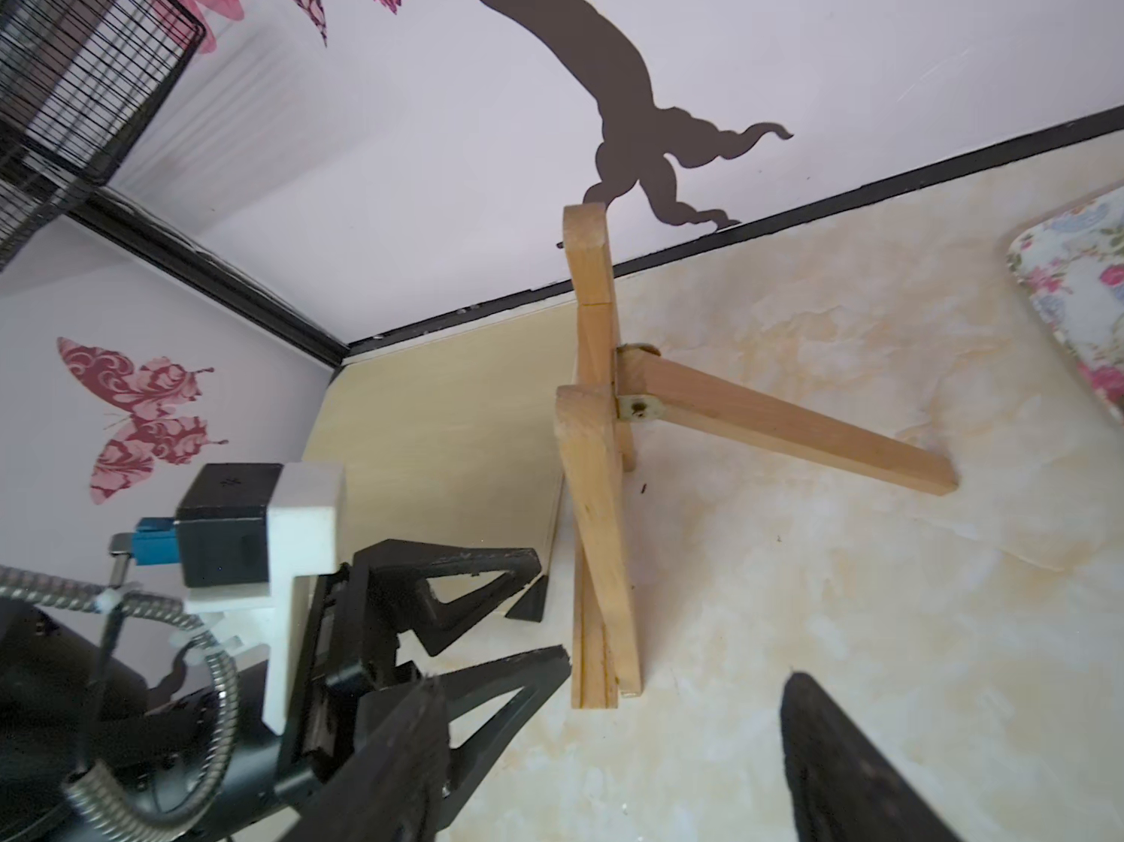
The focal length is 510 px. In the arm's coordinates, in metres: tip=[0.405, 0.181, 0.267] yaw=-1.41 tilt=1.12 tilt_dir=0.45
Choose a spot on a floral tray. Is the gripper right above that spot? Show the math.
Floral tray: at (1120, 271)
Going straight down, the gripper lands at: (846, 753)
Error right in the picture ≈ 0.209 m
Error up in the picture ≈ 0.227 m
Picture right, in the arm's axes = (cos(yaw), sin(yaw)) = (cos(-1.41), sin(-1.41)) = (0.160, -0.987)
Picture up, in the arm's axes = (-sin(yaw), cos(yaw)) = (0.987, 0.160)
Move = error right × picture right + error up × picture up = 0.209 × (0.160, -0.987) + 0.227 × (0.987, 0.160) = (0.257, -0.170) m
New position = tip + move = (0.405, 0.181) + (0.257, -0.170) = (0.662, 0.011) m
Distance to move = √(0.257² + (-0.170)²) = 0.308 m
Lined up (within 0.02 m)? 0.308 ≥ 0.02, so no
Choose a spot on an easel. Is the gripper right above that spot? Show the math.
Easel: at (628, 387)
Going straight down, the gripper lands at: (846, 753)
Error right in the picture ≈ -0.016 m
Error up in the picture ≈ 0.099 m
Picture right, in the arm's axes = (cos(yaw), sin(yaw)) = (cos(-1.41), sin(-1.41)) = (0.160, -0.987)
Picture up, in the arm's axes = (-sin(yaw), cos(yaw)) = (0.987, 0.160)
Move = error right × picture right + error up × picture up = -0.016 × (0.160, -0.987) + 0.099 × (0.987, 0.160) = (0.095, 0.032) m
New position = tip + move = (0.405, 0.181) + (0.095, 0.032) = (0.500, 0.213) m
Distance to move = √(0.095² + 0.032²) = 0.100 m
Lined up (within 0.02 m)? 0.100 ≥ 0.02, so no
